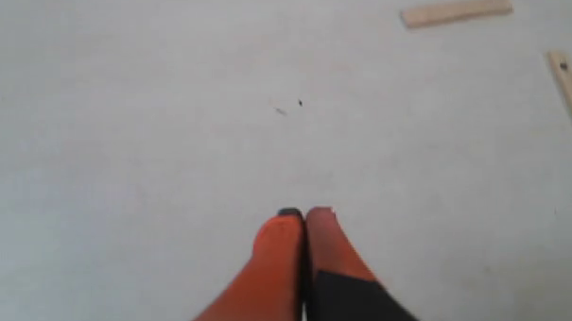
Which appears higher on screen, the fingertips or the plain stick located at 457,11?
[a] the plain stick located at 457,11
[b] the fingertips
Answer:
[a] the plain stick located at 457,11
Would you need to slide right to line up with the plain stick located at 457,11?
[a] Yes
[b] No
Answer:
[a] Yes
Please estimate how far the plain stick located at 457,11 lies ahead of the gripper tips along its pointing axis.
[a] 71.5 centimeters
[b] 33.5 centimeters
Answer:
[b] 33.5 centimeters
